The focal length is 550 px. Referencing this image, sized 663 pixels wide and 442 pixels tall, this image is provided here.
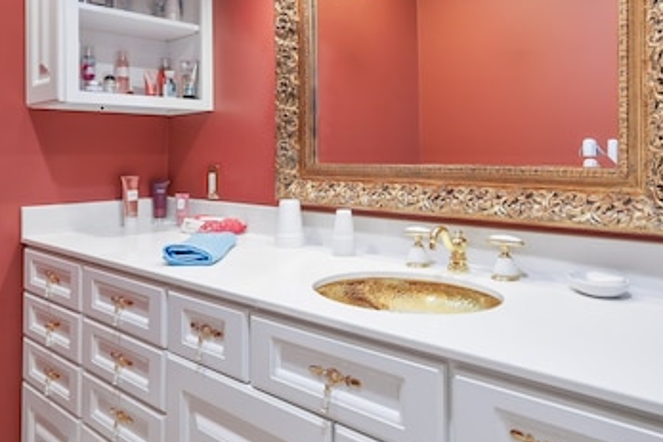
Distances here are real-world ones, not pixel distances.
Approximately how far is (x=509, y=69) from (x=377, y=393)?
2.59 feet

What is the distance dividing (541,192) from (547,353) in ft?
1.73

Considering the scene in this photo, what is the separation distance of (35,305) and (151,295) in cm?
80

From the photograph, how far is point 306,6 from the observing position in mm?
1641

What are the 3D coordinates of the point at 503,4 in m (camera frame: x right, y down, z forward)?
(0.41, -0.51, 1.24)

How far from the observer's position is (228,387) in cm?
116

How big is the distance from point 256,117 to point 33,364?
112cm

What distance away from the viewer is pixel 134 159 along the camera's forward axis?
2212mm

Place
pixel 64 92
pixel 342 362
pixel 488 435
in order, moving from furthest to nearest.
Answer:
pixel 64 92
pixel 342 362
pixel 488 435

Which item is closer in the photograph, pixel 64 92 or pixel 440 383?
pixel 440 383

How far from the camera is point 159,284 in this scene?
1320 mm

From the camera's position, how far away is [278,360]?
107cm

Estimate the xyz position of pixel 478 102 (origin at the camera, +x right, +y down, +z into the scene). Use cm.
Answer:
(36, -29, 129)

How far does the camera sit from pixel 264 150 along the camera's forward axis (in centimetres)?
187

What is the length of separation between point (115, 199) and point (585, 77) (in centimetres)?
174

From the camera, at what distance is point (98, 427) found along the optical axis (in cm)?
158

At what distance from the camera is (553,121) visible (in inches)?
46.3

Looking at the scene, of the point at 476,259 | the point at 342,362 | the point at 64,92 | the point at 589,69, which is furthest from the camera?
the point at 64,92

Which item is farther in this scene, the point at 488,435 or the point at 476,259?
the point at 476,259

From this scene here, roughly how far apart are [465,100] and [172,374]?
94 centimetres

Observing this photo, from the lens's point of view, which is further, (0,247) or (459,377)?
(0,247)

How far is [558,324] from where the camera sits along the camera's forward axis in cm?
89

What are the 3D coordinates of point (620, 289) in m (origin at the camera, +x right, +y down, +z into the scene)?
(0.55, 0.13, 1.03)
